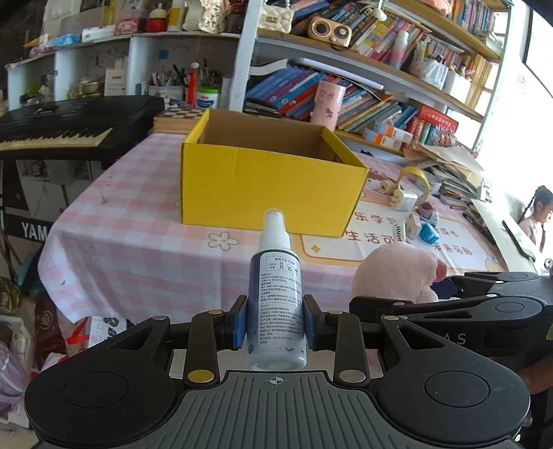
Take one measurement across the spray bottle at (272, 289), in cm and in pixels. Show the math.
Actual size ≈ 2.9 cm
Edges: (249, 289), (301, 290)
Size in pixels = √((301 − 249)² + (290 − 289)²) = 52 px
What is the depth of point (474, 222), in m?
0.585
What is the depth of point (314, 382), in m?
0.058
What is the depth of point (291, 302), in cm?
13.0
